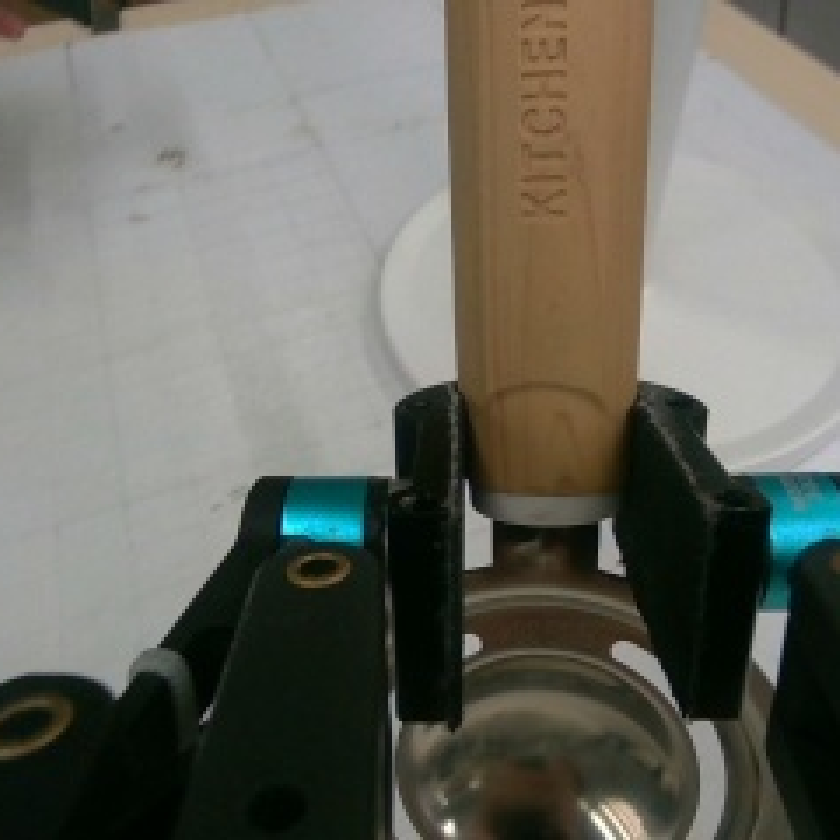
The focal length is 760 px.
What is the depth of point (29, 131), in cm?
43.9
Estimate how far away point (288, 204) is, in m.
0.39
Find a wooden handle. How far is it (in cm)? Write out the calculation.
Position in the image: (551, 57)
Opposite edges: (456, 262), (642, 262)
Span in pixels = 642 - 456 = 186 px
Actual span: about 2.4 cm
Distance from the camera = focal length * actual span / span in pixels = 760 * 2.4 / 186 = 9.8 cm
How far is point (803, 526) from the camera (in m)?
0.08
